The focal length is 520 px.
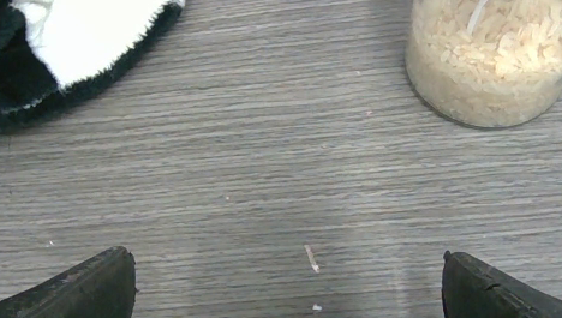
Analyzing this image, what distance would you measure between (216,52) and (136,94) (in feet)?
0.126

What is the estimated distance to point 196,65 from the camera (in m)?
0.226

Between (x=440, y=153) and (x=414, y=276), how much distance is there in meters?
0.049

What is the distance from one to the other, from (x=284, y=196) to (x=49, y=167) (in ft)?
0.318

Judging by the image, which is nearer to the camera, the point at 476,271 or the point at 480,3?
the point at 476,271

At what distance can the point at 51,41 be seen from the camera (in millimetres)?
221

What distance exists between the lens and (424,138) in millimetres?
200

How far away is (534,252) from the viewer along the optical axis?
0.176 meters

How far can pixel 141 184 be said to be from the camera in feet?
0.673

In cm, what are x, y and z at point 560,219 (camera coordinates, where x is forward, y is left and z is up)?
(18.0, -10.0, -2.1)

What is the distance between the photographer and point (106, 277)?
126mm

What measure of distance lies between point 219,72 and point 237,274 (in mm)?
87

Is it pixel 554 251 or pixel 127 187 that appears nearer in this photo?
pixel 554 251

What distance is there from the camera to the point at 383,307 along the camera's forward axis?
0.174 metres

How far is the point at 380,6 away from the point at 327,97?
0.050 metres

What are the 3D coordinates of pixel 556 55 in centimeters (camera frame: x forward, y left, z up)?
(15.8, -8.5, 3.2)

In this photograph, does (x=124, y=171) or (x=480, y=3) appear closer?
(x=480, y=3)

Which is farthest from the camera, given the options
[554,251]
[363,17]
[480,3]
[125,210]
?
[363,17]

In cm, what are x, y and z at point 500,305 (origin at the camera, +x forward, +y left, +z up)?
(10.4, -4.6, -3.0)

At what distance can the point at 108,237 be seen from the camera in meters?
0.197

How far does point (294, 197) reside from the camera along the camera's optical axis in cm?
19.5

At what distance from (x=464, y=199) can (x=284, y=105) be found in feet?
0.261

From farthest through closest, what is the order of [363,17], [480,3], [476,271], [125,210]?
[363,17] → [125,210] → [480,3] → [476,271]
